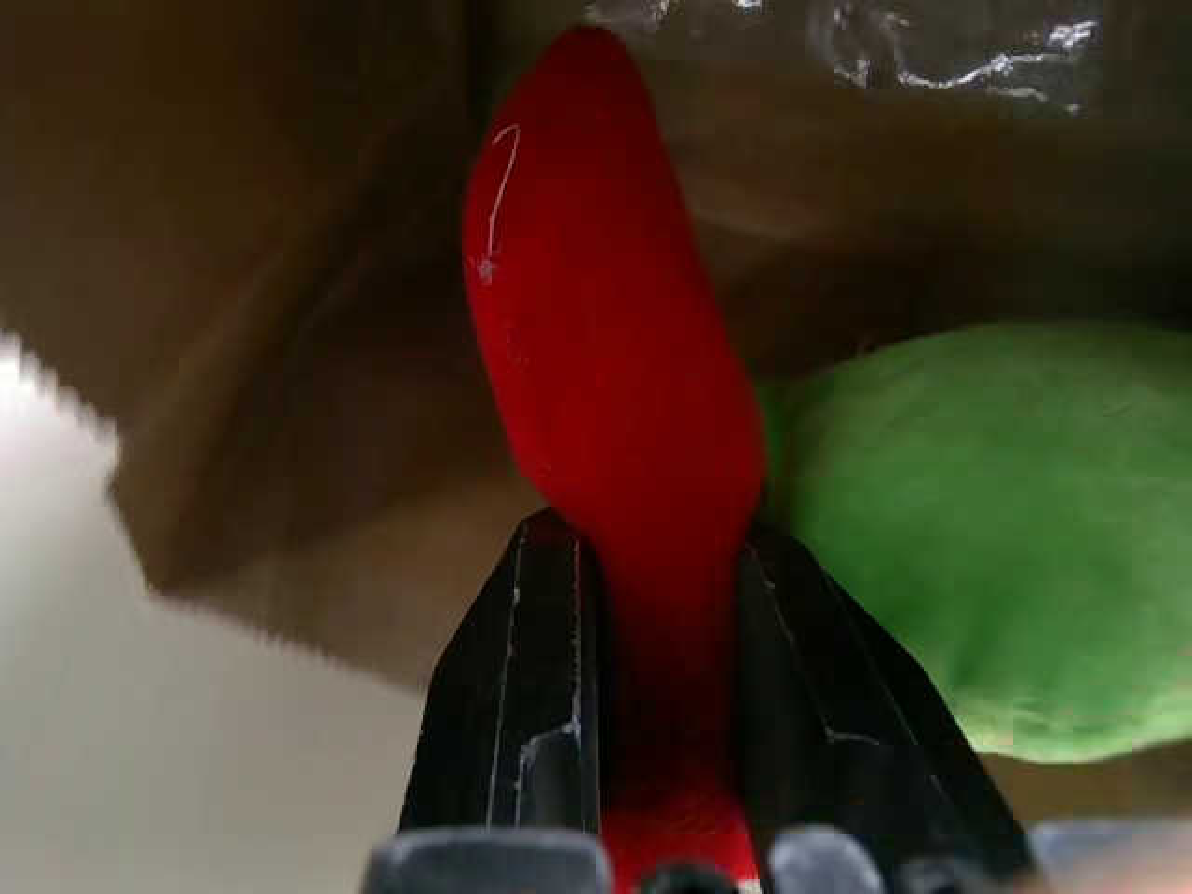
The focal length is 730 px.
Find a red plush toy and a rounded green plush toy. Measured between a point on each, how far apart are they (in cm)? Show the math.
Red plush toy: pixel (623, 390), depth ≈ 7.7 cm
Rounded green plush toy: pixel (988, 479), depth ≈ 8.8 cm
Gap across the image ≈ 4.6 cm
Depth gap = 8.8 - 7.7 = 1.1 cm
Distance = √(gap across the image² + depth gap²) = √(4.6² + 1.1²) = 4.7 cm
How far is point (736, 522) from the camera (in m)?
0.08
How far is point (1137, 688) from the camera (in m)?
0.08
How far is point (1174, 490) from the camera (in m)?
0.08
